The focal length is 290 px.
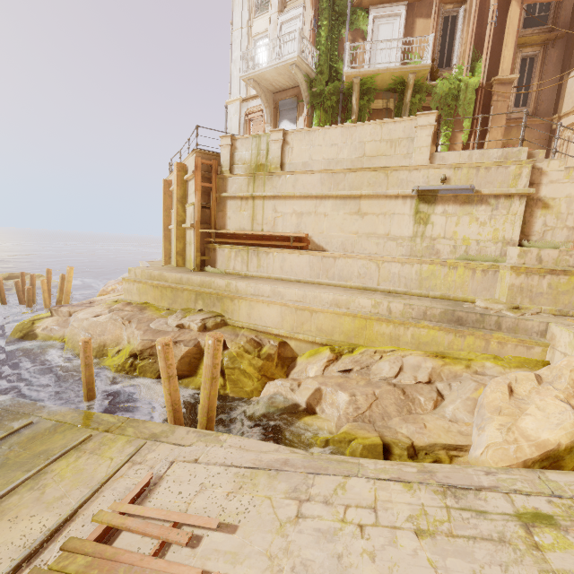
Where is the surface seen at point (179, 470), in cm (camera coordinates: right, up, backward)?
(-187, -319, -500)

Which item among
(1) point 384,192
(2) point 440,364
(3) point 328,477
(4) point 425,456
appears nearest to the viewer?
(3) point 328,477

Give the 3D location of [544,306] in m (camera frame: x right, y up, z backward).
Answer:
(6.91, -0.52, -7.69)

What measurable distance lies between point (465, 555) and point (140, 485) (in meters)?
4.56

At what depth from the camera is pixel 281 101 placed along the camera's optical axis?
1594cm

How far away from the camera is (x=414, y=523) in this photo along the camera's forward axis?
365 centimetres

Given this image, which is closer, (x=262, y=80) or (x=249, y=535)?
(x=249, y=535)

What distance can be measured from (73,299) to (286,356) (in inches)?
828

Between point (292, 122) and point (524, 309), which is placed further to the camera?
point (292, 122)

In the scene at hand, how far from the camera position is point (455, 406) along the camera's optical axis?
6.04m

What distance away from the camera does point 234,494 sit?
4383 mm

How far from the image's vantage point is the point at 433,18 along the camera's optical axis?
522 inches

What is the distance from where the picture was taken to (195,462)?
202 inches

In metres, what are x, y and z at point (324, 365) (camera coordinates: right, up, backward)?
(1.05, -2.22, -8.13)

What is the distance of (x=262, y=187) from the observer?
11.5 m

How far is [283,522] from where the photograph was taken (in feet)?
12.6

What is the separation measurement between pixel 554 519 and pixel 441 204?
7932 millimetres

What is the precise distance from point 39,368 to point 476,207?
15498mm

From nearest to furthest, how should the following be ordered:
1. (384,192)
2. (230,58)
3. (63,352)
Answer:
(384,192)
(63,352)
(230,58)

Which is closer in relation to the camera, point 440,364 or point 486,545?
point 486,545

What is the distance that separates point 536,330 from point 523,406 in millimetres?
2526

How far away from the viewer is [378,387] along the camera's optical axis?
6.71 meters

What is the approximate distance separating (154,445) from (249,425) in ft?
8.39
